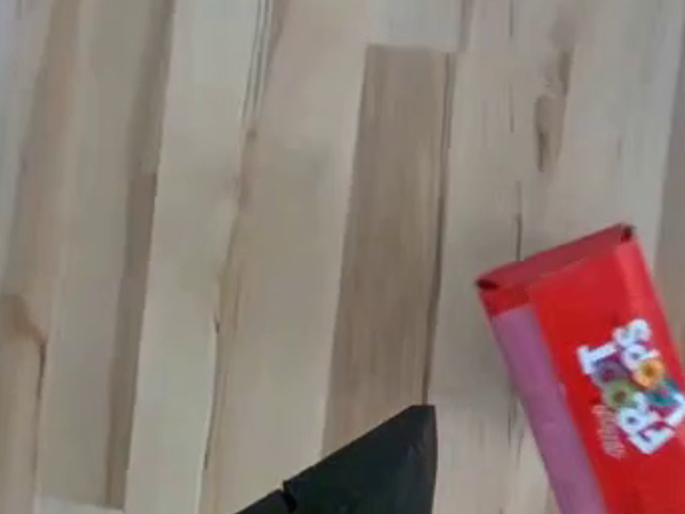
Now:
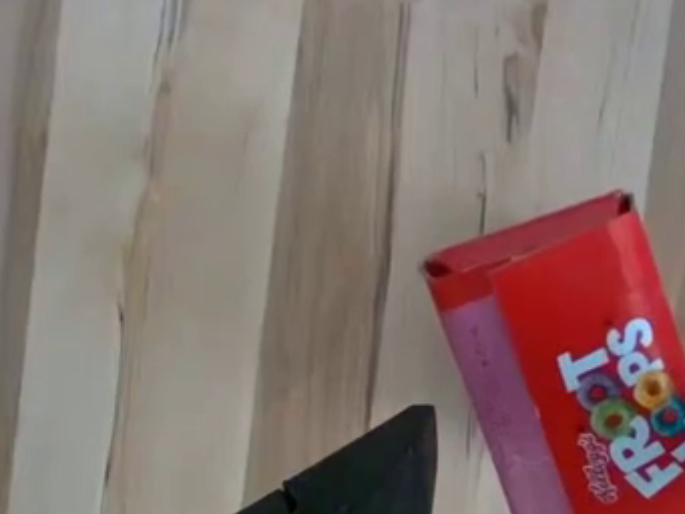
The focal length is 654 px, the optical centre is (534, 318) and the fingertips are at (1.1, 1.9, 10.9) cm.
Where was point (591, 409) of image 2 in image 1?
[603, 387]
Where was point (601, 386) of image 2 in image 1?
[611, 370]
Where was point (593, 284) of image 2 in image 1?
[603, 294]
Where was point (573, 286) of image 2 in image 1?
[588, 295]
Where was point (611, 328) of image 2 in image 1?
[617, 326]
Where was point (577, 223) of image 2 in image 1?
[591, 249]
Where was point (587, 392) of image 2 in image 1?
[600, 374]
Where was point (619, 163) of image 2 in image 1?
[636, 188]
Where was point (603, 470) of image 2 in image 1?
[613, 433]
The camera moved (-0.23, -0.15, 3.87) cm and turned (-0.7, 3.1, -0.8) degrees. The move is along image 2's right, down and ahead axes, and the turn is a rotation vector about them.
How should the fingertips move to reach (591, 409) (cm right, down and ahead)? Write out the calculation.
Match in image 1: (603, 387)
Lens distortion: small
Corrected for the turn = (603, 387) rotated by (0.7, -3.1, 0.8) degrees = (566, 379)
Disparity in y = 379 - 409 = -30 px
Pixels from centre = 379 - 318 = 61 px
Depth = (focal length * move down - pixels from centre * move ahead) / disparity = (654 * (-0.15) - 61 * 3.87) / (-30) = (-98.1 - 236.07) / (-30) = -334.17 / (-30) = 11.1 cm
Right of the camera = (x - centre x) * depth / focal length = (591 - 534) * 11.1 / 654 = 1.0 cm
Down from the camera = (y - centre y) * depth / focal length = (409 - 318) * 11.1 / 654 = 1.5 cm
Offset = (right, down, depth) - fingertips = (1.0, 1.5, 11.1) - (1.1, 1.9, 10.9) = (-0.1, -0.4, 0.2) cm
If I closed now, would that point be between the fingertips? yes
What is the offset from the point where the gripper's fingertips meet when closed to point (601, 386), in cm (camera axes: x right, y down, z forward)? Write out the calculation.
Match in image 1: (611, 370)
Lens distortion: small
Corrected for the turn = (611, 370) rotated by (0.7, -3.1, 0.8) degrees = (575, 363)
Disparity in x = 575 - 601 = -26 px
Pixels from centre = 575 - 534 = 41 px
Depth = (focal length * move right - pixels from centre * move ahead) / disparity = (654 * (-0.23) - 41 * 3.87) / (-26) = (-150.42 - 158.67) / (-26) = -309.09 / (-26) = 11.9 cm
Right of the camera = (x - centre x) * depth / focal length = (601 - 534) * 11.9 / 654 = 1.2 cm
Down from the camera = (y - centre y) * depth / focal length = (386 - 318) * 11.9 / 654 = 1.2 cm
Offset = (right, down, depth) - fingertips = (1.2, 1.2, 11.9) - (1.1, 1.9, 10.9) = (0.1, -0.7, 1.0) cm
If I closed now, would that point be between the fingertips? maybe
